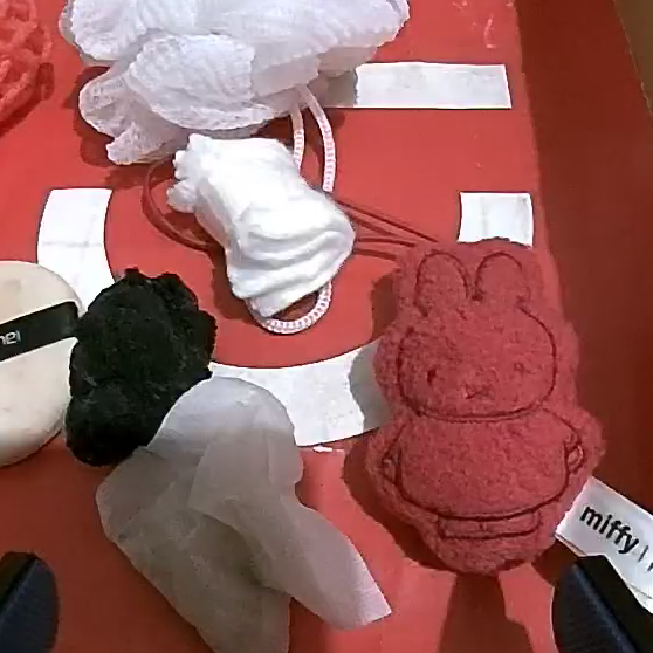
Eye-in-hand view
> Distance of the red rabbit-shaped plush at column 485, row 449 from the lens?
From the lens, the red rabbit-shaped plush at column 485, row 449 is about 0.129 metres away.
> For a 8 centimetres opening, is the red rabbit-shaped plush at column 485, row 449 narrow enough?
yep
